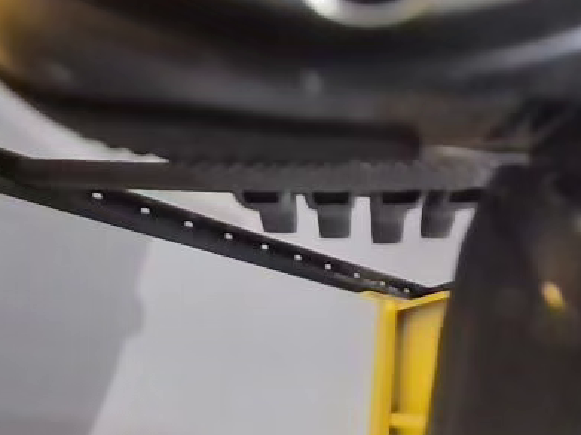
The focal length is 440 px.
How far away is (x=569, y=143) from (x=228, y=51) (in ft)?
0.13

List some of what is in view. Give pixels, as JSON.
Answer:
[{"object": "dark perforated rack beam", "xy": [168, 218]}]

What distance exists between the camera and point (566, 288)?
45 millimetres

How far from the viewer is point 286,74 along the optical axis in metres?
0.05

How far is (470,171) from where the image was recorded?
0.06 metres

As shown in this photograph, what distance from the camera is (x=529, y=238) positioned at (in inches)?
1.93

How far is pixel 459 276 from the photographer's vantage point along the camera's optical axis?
0.06 metres

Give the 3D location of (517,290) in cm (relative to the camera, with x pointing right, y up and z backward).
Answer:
(2.7, -0.9, -4.9)

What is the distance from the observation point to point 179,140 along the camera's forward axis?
0.06 meters

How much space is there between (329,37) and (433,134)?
1.6cm

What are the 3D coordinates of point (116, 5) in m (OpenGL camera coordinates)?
(-0.017, 0.021, -0.051)

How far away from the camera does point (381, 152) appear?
6.0 cm

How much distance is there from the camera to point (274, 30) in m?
0.05
